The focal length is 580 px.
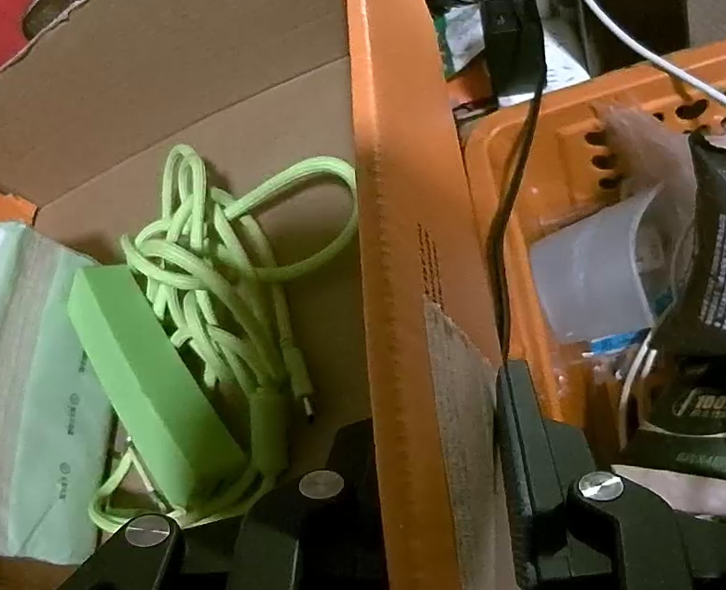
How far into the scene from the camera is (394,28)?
13.7 cm

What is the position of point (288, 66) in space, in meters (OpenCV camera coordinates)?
(-0.038, -0.106, 0.255)

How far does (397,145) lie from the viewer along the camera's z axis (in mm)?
109

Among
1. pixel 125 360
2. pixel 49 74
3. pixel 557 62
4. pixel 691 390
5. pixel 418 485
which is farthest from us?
pixel 557 62

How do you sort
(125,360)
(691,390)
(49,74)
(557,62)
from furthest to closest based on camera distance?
(557,62) > (49,74) > (691,390) > (125,360)

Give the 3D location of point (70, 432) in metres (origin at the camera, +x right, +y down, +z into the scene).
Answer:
(-0.121, 0.058, 0.209)

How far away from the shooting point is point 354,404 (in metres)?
0.185

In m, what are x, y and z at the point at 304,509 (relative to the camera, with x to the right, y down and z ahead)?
(-0.010, 0.033, 0.084)

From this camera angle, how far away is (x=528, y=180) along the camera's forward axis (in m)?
0.291

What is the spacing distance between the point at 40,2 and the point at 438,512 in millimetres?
762

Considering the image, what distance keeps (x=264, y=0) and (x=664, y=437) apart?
246 millimetres

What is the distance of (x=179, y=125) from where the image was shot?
0.939 ft

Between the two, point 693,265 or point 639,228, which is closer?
point 693,265

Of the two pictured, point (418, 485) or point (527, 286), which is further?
point (527, 286)

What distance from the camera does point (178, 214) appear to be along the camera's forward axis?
203 millimetres

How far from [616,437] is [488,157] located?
6.14 inches

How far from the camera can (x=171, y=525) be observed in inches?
3.12

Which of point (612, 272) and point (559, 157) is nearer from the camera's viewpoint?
point (612, 272)

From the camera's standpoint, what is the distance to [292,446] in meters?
0.189

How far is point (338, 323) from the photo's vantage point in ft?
0.652

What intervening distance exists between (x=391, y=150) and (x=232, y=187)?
16.0 centimetres

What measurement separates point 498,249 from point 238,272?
11.2cm

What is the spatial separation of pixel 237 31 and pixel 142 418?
0.168 m
